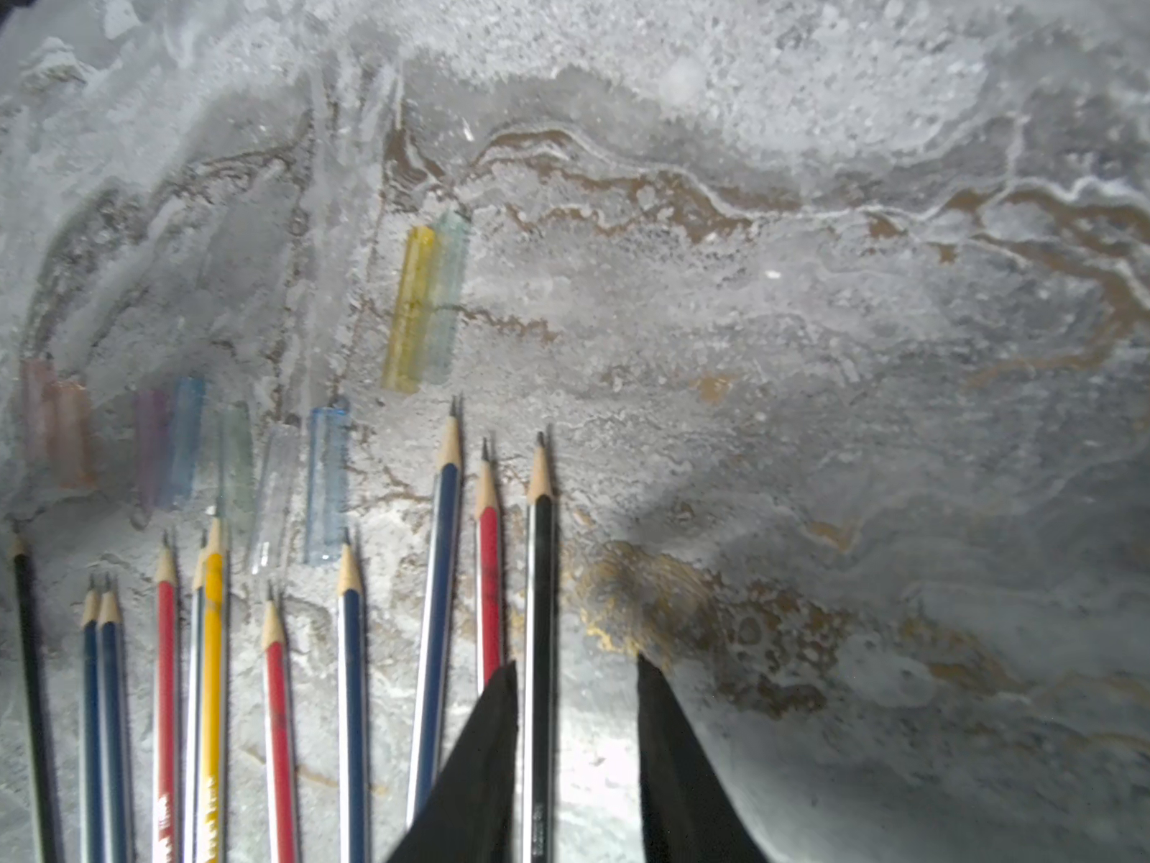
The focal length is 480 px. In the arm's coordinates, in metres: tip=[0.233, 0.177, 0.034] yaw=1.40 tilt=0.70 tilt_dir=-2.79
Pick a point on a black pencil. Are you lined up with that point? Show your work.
Black pencil: at (46, 825)
Spot straight below the gripper: (625, 657)
Error right in the image: about -0.267 m
Error up in the image: about -0.100 m
Image right, in the arm's axes = (cos(yaw), sin(yaw)) = (cos(1.40), sin(1.40)) = (0.170, 0.985)
Image up, in the arm's axes = (-sin(yaw), cos(yaw)) = (-0.985, 0.170)
Move = error right * image right + error up * image up = -0.267 * (0.170, 0.985) + (-0.100) * (-0.985, 0.170) = (0.053, -0.280) m
Target = tip + move = (0.233, 0.177) + (0.053, -0.280) = (0.286, -0.103) m
Length of the move = sqrt(0.053^2 + (-0.280)^2) = 0.285 m
Lined up (within 0.02 m)? 0.285 >= 0.02, so no
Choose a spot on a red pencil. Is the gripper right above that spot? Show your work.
Red pencil: at (486, 505)
Spot straight below the gripper: (625, 657)
Error right in the image: about -0.040 m
Error up in the image: about 0.034 m
Image right, in the arm's axes = (cos(yaw), sin(yaw)) = (cos(1.40), sin(1.40)) = (0.170, 0.985)
Image up, in the arm's axes = (-sin(yaw), cos(yaw)) = (-0.985, 0.170)
Move = error right * image right + error up * image up = -0.040 * (0.170, 0.985) + 0.034 * (-0.985, 0.170) = (-0.040, -0.034) m
Target = tip + move = (0.233, 0.177) + (-0.040, -0.034) = (0.193, 0.143) m
Length of the move = sqrt((-0.040)^2 + (-0.034)^2) = 0.052 m
Lined up (within 0.02 m)? 0.052 >= 0.02, so no
